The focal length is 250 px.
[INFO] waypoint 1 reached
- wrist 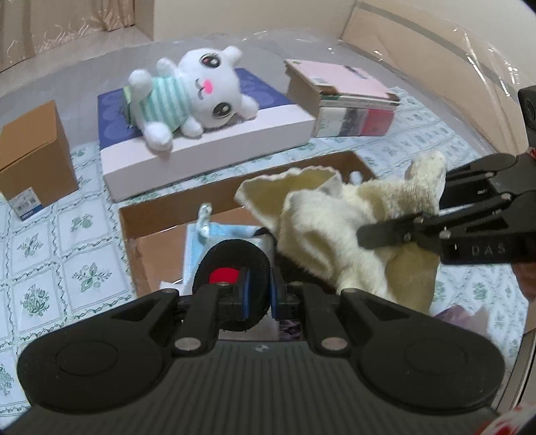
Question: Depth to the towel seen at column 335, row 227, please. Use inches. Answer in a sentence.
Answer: The distance between the lens and the towel seen at column 335, row 227 is 5.9 in.

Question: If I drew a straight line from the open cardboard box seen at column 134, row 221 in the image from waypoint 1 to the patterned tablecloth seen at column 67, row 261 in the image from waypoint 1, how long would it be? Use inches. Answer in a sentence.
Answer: The vector from the open cardboard box seen at column 134, row 221 in the image from waypoint 1 to the patterned tablecloth seen at column 67, row 261 in the image from waypoint 1 has a length of 4.7 in.

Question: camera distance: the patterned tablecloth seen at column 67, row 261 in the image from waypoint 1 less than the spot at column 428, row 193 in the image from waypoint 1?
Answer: No

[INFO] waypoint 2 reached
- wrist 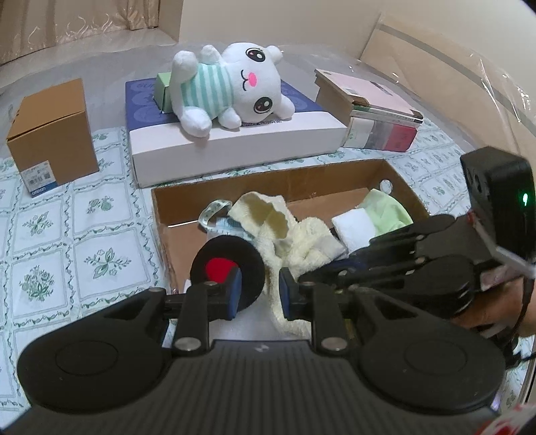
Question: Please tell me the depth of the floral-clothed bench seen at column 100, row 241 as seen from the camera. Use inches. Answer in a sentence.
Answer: The distance between the lens and the floral-clothed bench seen at column 100, row 241 is 9.4 in.

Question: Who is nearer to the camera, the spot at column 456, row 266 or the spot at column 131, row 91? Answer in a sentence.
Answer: Between the spot at column 131, row 91 and the spot at column 456, row 266, the nearer to the camera turns out to be the spot at column 456, row 266.

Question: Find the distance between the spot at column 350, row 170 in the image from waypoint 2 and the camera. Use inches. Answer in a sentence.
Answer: The estimated depth of the spot at column 350, row 170 in the image from waypoint 2 from the camera is 13.4 in.

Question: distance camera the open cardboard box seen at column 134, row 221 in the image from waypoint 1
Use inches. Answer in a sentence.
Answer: The z-distance from the camera to the open cardboard box seen at column 134, row 221 in the image from waypoint 1 is 10.1 in.

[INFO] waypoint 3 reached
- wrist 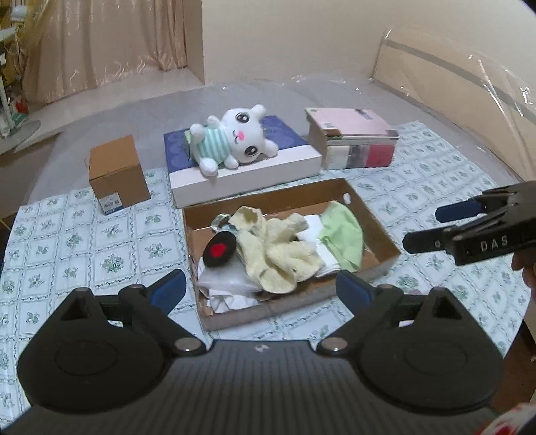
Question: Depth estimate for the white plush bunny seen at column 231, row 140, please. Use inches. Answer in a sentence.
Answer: The distance from the camera to the white plush bunny seen at column 231, row 140 is 19.6 in.

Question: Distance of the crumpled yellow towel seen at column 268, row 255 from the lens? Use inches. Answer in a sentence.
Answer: The picture puts the crumpled yellow towel seen at column 268, row 255 at a depth of 14.4 in.

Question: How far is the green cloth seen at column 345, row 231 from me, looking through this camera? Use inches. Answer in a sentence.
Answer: Relative to the camera, the green cloth seen at column 345, row 231 sits at a depth of 16.9 in.

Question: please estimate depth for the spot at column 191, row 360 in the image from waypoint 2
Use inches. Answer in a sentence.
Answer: The distance from the camera to the spot at column 191, row 360 in the image from waypoint 2 comes out to 2.1 in.

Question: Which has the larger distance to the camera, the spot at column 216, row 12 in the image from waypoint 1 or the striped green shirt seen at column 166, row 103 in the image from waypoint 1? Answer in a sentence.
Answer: In terms of distance to the camera, between the spot at column 216, row 12 in the image from waypoint 1 and the striped green shirt seen at column 166, row 103 in the image from waypoint 1 the larger belongs to the spot at column 216, row 12 in the image from waypoint 1.

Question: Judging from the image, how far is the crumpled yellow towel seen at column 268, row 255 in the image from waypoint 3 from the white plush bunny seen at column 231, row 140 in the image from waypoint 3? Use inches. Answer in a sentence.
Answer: The real-world distance between the crumpled yellow towel seen at column 268, row 255 in the image from waypoint 3 and the white plush bunny seen at column 231, row 140 in the image from waypoint 3 is approximately 10.1 in.

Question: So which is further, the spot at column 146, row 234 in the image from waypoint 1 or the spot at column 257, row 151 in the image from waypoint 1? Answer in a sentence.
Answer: Measured from the camera, the farther of the spot at column 146, row 234 in the image from waypoint 1 and the spot at column 257, row 151 in the image from waypoint 1 is the spot at column 257, row 151 in the image from waypoint 1.

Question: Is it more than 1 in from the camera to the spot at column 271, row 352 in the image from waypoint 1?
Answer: Yes

